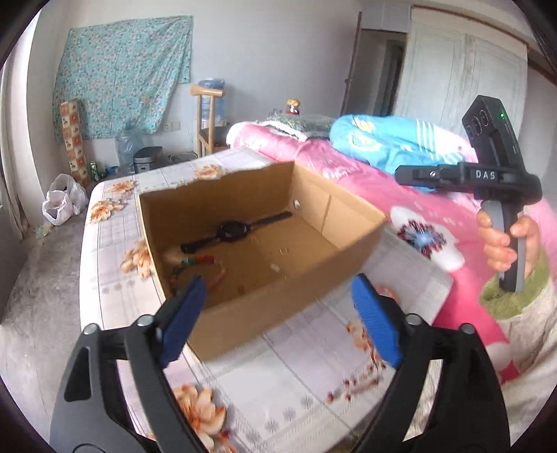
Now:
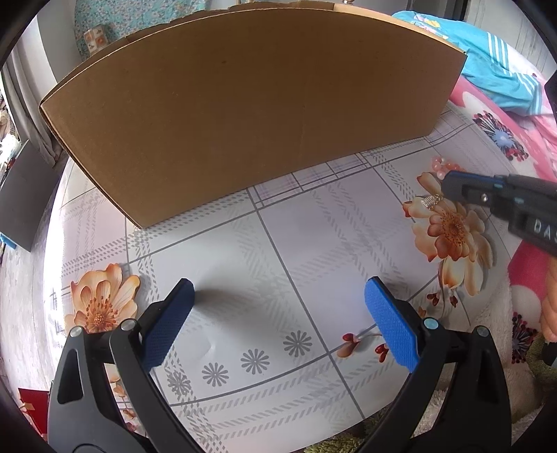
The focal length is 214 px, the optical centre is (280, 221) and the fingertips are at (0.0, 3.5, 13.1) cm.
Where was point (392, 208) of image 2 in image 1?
[340, 330]
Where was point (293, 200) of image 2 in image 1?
[288, 339]
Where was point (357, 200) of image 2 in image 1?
[321, 332]
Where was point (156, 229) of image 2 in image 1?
[211, 361]
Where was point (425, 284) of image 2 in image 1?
[364, 364]
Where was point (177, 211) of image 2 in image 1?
[225, 352]
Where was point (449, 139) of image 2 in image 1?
[377, 265]
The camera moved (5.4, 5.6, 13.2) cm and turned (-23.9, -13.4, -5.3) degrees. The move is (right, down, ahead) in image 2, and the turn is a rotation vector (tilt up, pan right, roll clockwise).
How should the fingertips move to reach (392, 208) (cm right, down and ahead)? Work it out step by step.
Match in image 1: (340, 330)
Lens distortion: too large to triangulate
Estimated depth ≈ 14.2 cm
Right of the camera ≈ 8.3 cm
Down from the camera ≈ -1.0 cm
From the fingertips = (right, down, depth) - fingertips = (8.3, -1.0, 14.2) - (0.0, 3.5, 13.1) = (8.3, -4.5, 1.1) cm
Would closing now pinch that exact spot? no
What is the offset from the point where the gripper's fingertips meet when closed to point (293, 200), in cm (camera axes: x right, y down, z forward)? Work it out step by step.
Match in image 1: (288, 339)
Lens distortion: too large to triangulate
Estimated depth ≈ 14.5 cm
Right of the camera = (x - centre x) * depth / focal length = (293 - 280) * 14.5 / 214 = 0.9 cm
Down from the camera = (y - centre y) * depth / focal length = (200 - 221) * 14.5 / 214 = -1.4 cm
From the fingertips = (right, down, depth) - fingertips = (0.9, -1.4, 14.5) - (0.0, 3.5, 13.1) = (0.9, -4.9, 1.4) cm
Would closing now pinch that exact spot? no
